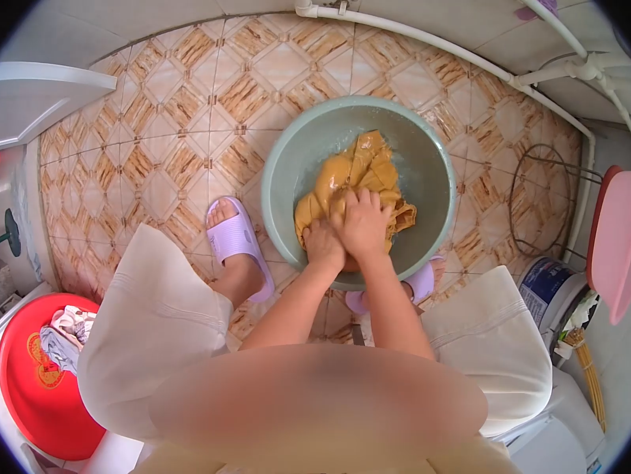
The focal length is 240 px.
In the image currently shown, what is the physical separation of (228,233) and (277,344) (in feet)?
0.91

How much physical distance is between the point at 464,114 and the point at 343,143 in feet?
1.05

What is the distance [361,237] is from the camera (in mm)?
397

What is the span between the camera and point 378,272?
0.37 metres

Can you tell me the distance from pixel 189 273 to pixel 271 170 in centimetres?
20.4

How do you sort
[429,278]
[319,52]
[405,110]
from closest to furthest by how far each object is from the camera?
[405,110]
[319,52]
[429,278]

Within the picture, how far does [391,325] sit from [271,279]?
0.34 meters

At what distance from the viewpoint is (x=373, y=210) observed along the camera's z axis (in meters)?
0.42

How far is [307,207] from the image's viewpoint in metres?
0.48

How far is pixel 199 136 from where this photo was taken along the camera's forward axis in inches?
18.66

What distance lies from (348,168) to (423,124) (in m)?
0.17

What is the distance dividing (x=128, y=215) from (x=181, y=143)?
0.900ft

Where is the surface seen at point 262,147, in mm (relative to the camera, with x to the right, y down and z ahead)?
(-113, -193, 490)

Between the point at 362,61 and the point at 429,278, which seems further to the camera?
the point at 429,278

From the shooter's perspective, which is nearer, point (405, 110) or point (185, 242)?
point (405, 110)

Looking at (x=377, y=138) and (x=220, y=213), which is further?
(x=220, y=213)

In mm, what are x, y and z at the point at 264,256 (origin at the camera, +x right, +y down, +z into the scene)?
(-121, 47, 567)

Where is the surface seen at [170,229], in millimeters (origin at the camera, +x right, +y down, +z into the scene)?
(-379, -22, 551)

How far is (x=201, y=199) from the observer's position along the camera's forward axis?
52.2 centimetres

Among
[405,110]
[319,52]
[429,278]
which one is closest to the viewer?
[405,110]

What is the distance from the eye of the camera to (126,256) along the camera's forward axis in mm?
215

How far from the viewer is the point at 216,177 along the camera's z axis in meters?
0.51

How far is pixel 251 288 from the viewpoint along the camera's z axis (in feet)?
1.66
